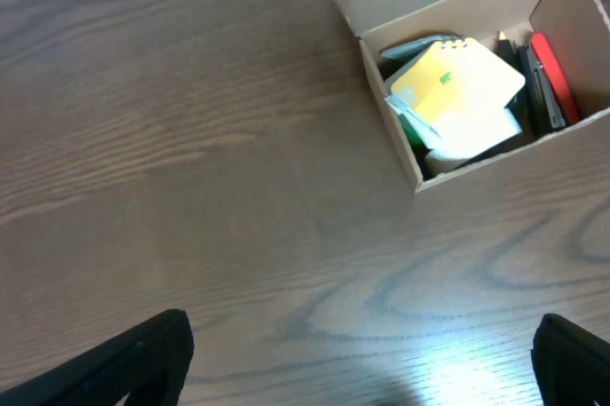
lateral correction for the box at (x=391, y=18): 2.8 cm to the right
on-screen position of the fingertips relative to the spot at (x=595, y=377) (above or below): above
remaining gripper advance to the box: 28.1 cm
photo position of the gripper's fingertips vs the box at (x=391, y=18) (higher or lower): lower
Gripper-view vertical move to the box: up
